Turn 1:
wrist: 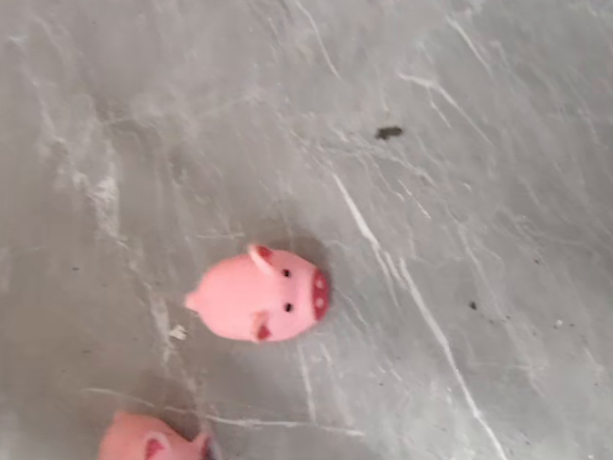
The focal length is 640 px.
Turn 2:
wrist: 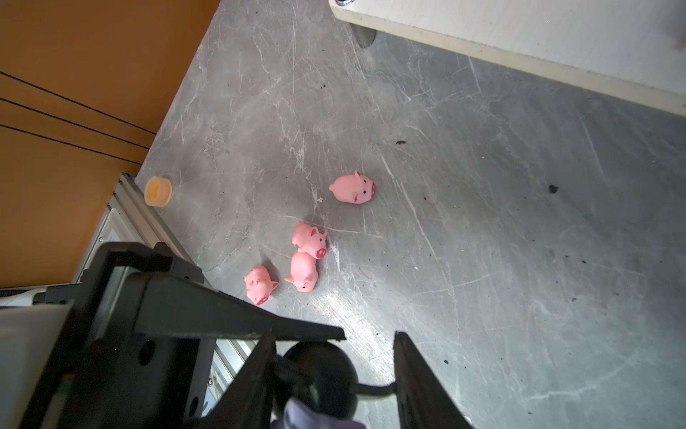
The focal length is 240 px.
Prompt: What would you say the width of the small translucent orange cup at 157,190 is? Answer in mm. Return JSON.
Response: {"value_mm": 49}

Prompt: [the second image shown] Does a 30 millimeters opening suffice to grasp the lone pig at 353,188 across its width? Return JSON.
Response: {"value": false}

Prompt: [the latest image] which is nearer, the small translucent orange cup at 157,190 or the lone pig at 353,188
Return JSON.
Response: {"value": "lone pig"}

